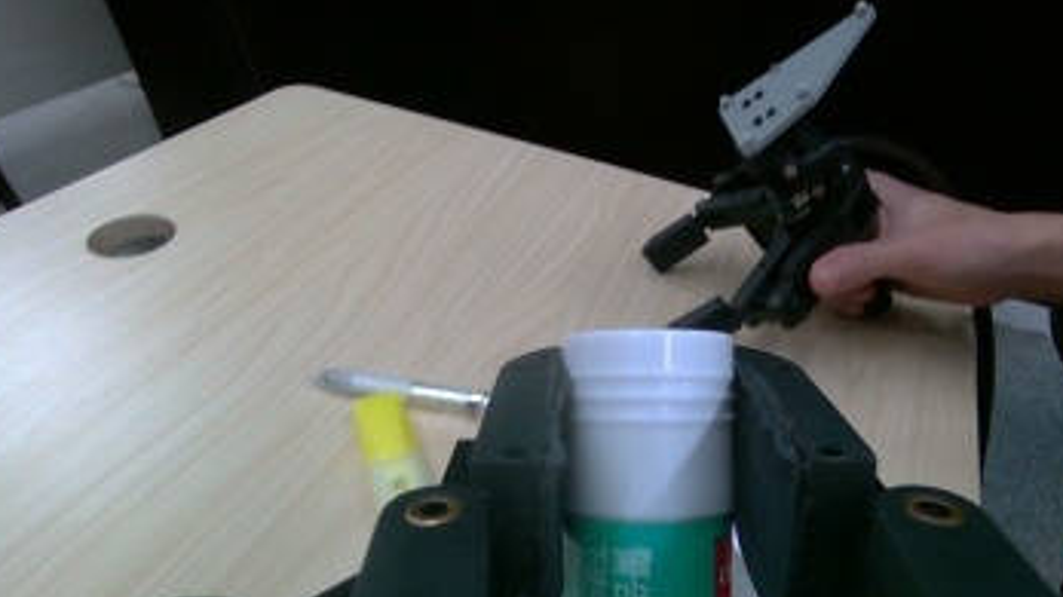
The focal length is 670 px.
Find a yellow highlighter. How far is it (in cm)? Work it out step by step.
Pixel: (384, 433)
Edge pixels: (363, 454), (416, 437)
Span in the image = √((416 - 363)² + (454 - 437)²) = 56 px
Actual span ≈ 2.4 cm
Distance from the camera = focal length × actual span / span in the image = 670 × 2.4 / 56 = 28.7 cm
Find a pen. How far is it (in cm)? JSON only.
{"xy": [350, 384], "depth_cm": 34.1}
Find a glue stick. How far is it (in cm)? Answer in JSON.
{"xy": [647, 494], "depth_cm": 8.9}
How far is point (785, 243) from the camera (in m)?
0.35
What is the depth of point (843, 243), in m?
0.34
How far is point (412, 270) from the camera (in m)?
0.42
